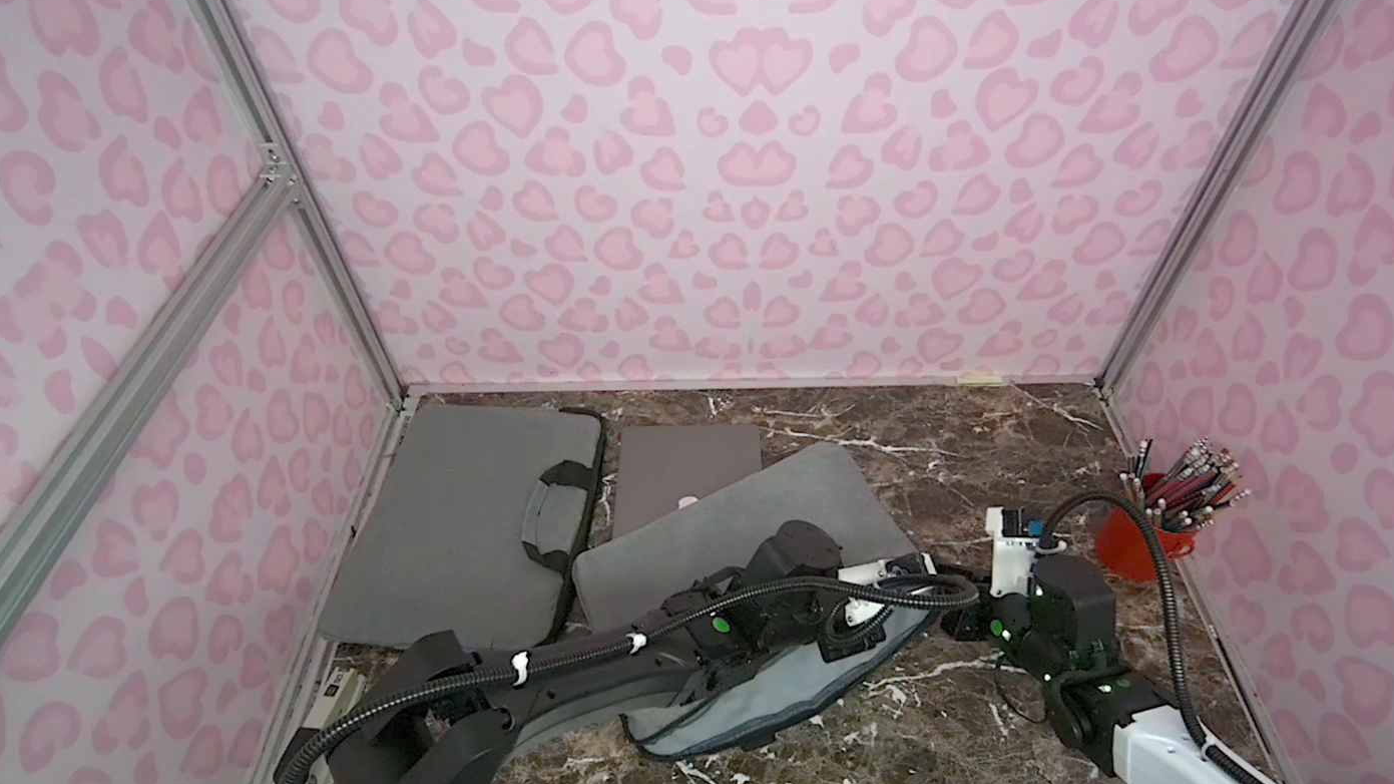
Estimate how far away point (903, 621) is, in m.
0.846
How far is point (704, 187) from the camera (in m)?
1.018
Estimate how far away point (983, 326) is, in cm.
119.0
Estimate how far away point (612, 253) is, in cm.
108.9
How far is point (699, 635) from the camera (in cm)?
59.5
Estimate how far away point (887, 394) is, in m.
1.230
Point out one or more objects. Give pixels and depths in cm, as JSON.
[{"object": "pens bundle in cup", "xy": [1180, 494], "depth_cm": 92.2}]
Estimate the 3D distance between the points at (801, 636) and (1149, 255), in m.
0.827
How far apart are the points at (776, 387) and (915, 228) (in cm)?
33.3
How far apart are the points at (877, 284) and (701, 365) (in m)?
0.312
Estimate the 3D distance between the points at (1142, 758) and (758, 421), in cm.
72.6
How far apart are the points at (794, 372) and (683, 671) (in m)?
0.777
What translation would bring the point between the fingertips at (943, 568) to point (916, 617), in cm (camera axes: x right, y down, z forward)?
-3.8, 5.0, -2.4
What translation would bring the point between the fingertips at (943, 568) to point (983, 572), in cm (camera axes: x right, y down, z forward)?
1.8, -0.8, -7.8
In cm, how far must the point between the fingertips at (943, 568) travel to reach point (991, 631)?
12.3
